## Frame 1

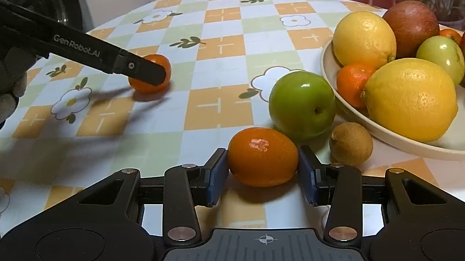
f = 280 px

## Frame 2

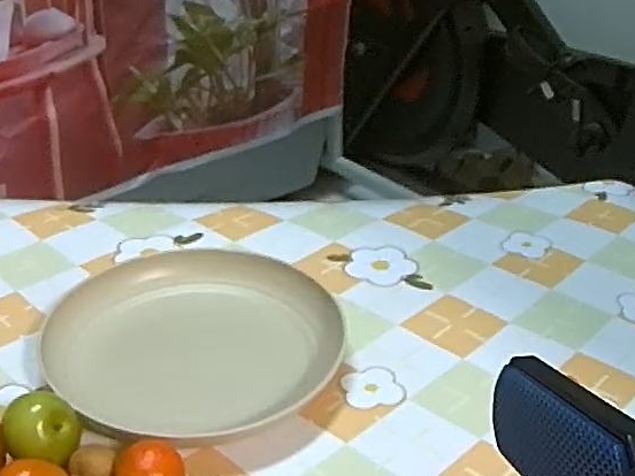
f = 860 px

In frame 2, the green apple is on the left.
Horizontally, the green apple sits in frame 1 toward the right.
